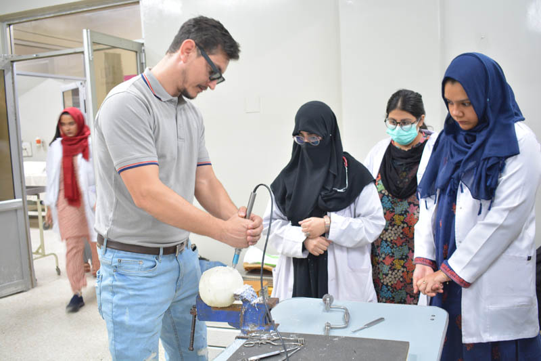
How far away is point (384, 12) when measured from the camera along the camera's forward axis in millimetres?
3025

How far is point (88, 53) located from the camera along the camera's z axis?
10.9 ft

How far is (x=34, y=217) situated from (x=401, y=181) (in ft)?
20.9

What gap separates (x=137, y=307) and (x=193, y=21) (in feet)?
2.78

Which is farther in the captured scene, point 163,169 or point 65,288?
point 65,288

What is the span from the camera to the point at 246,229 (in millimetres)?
1288

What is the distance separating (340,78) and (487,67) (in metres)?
1.94

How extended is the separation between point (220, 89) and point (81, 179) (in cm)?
133

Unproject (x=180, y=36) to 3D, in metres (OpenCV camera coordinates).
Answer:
(-0.27, -0.44, 1.38)

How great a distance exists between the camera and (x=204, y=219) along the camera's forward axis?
4.06 feet

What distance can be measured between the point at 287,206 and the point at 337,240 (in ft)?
0.90

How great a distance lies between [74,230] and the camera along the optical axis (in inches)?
137

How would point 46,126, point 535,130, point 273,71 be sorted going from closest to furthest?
point 535,130 → point 273,71 → point 46,126

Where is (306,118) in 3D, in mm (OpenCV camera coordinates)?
(154, -262, 1931)

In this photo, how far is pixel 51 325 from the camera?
3.23 meters

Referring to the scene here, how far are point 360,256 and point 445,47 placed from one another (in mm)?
1808

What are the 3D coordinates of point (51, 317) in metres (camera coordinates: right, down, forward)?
(-1.62, 1.02, 3.37)

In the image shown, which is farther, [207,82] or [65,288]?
[65,288]

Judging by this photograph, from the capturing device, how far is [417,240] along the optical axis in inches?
66.7

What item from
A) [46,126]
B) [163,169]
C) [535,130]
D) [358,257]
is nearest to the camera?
[163,169]

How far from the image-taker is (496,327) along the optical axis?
1.46 m

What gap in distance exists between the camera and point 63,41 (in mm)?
4625

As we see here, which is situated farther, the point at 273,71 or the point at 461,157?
the point at 273,71
